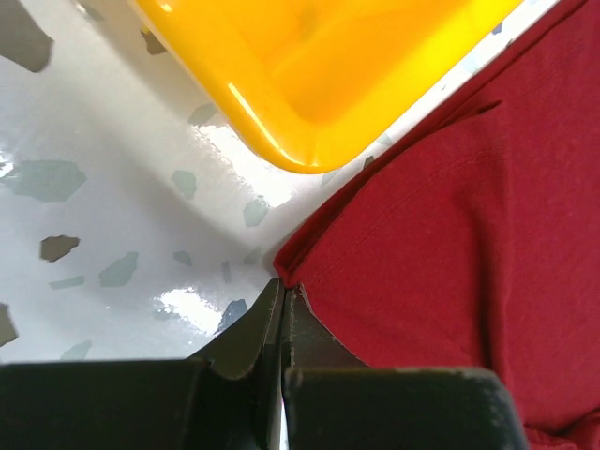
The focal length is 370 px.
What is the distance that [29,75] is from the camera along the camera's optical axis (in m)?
0.106

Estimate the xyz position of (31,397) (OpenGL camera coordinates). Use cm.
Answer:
(-2.4, -1.5, -3.1)

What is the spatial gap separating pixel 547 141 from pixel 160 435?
0.818 ft

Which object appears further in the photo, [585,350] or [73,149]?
[585,350]

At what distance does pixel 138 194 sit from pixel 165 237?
1.9cm

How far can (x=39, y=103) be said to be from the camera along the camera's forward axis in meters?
0.109

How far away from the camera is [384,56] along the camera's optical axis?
0.305ft

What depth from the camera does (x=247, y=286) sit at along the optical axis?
0.162 m

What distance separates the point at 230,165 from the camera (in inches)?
5.56

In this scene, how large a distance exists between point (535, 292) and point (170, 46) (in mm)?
271

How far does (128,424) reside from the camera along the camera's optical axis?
30mm

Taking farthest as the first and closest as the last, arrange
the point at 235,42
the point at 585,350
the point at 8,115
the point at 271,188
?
the point at 585,350, the point at 271,188, the point at 8,115, the point at 235,42

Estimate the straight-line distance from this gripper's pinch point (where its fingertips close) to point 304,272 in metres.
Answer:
0.017

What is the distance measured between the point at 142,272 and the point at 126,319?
0.021m

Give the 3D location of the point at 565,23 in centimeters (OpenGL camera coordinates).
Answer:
(13.7, 10.7, -19.0)

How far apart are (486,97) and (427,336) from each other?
13.5 cm

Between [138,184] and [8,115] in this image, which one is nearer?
[8,115]

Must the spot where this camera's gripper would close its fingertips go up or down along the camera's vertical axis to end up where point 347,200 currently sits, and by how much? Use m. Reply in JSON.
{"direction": "up", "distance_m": 0.037}

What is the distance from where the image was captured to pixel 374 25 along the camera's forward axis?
0.113 metres

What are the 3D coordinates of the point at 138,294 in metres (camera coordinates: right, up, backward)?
(-0.066, -0.026, -0.142)

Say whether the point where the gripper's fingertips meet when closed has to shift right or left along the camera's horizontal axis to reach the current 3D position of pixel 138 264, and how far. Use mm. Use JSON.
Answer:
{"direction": "left", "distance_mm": 56}

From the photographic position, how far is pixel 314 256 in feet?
0.539

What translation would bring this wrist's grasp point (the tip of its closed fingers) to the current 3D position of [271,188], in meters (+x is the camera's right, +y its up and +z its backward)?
(-0.006, 0.041, -0.004)

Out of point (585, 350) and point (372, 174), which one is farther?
point (585, 350)

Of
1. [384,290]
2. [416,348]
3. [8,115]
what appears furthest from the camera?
[416,348]

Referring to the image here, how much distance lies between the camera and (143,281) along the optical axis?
141 millimetres

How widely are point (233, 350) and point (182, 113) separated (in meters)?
0.087
